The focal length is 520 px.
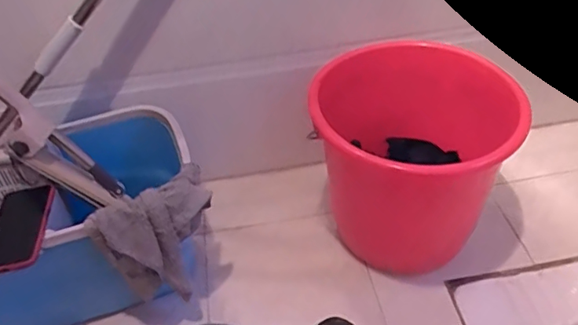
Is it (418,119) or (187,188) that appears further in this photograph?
(418,119)

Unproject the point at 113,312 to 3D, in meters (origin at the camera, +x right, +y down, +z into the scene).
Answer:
(-0.324, 0.276, 0.963)

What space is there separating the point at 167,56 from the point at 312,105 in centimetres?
35.4

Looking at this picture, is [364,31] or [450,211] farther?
[364,31]

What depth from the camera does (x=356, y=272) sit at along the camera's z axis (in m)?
1.001

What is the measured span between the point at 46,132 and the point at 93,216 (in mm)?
224

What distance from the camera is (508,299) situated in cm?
95.2

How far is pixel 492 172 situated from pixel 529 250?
0.293 m

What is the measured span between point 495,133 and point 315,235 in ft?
1.366

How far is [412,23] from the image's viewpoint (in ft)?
3.443

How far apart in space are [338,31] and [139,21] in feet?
1.243

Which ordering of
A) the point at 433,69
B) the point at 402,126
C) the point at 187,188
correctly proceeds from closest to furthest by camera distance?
the point at 187,188 < the point at 433,69 < the point at 402,126

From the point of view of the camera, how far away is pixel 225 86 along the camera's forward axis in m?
1.071

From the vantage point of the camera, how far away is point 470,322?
92.2 centimetres

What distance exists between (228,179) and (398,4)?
0.521 m

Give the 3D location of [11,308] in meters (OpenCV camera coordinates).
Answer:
(-0.468, 0.247, 0.881)

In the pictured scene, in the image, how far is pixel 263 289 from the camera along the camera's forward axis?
992mm

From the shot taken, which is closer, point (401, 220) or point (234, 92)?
point (401, 220)

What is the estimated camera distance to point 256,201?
1167mm

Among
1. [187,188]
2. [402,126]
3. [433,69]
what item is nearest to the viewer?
[187,188]

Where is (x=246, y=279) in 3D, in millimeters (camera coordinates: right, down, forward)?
(-81, 227, 1012)

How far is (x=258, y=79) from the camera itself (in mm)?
1083

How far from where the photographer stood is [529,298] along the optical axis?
3.125ft
